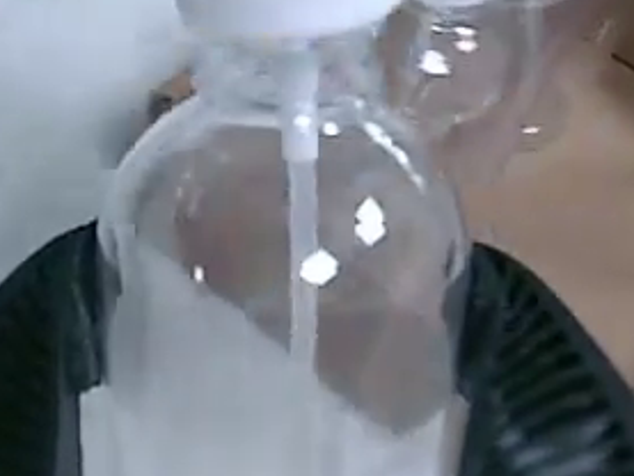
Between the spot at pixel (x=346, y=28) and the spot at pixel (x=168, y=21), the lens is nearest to the spot at pixel (x=346, y=28).
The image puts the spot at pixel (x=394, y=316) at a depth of 12.0 cm.
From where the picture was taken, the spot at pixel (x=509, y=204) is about 28.9 cm away.
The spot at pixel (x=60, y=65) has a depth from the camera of 29.6 cm.
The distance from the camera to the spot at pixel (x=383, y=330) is 12.1 cm.
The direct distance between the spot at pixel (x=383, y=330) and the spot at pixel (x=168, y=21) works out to 21.2 cm.
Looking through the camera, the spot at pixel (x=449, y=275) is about 12.3 cm away.
